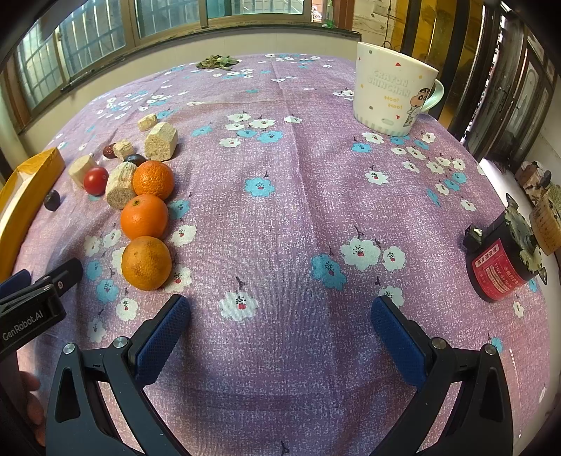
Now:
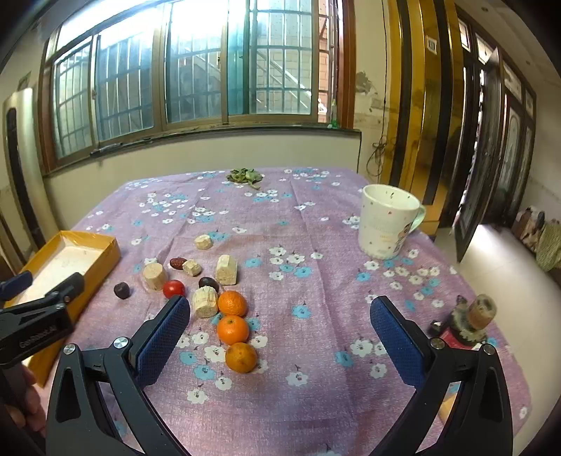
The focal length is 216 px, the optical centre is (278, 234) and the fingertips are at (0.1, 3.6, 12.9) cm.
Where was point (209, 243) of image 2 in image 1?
[153, 122]
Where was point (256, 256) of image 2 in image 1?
[208, 124]
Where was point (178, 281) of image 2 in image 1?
[101, 168]
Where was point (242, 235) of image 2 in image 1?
[196, 106]
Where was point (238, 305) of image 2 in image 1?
[156, 178]
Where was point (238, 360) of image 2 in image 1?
[132, 267]
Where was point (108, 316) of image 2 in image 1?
[39, 236]
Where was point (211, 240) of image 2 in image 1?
[156, 118]
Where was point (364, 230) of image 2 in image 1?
[362, 90]
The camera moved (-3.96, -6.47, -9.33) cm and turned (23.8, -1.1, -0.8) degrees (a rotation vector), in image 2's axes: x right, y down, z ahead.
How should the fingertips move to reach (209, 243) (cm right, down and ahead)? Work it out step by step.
Match in image 1: (153, 122)
Lens distortion: too large to triangulate
Depth by eye ≈ 35.9 cm
Right of the camera ≈ -12.0 cm
Down from the camera ≈ 1.7 cm
Offset = (right, down, depth) - fingertips = (-12.0, 1.7, 35.9) - (0.1, 3.6, 12.9) = (-12.1, -1.9, 23.0) cm
Between the fingers? no
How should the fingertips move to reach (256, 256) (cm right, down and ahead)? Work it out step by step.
Match in image 1: (208, 124)
Lens distortion: too large to triangulate
Depth by eye ≈ 34.2 cm
Right of the camera ≈ -3.6 cm
Down from the camera ≈ 3.6 cm
Offset = (right, down, depth) - fingertips = (-3.6, 3.6, 34.2) - (0.1, 3.6, 12.9) = (-3.7, 0.0, 21.3) cm
Between the fingers? no
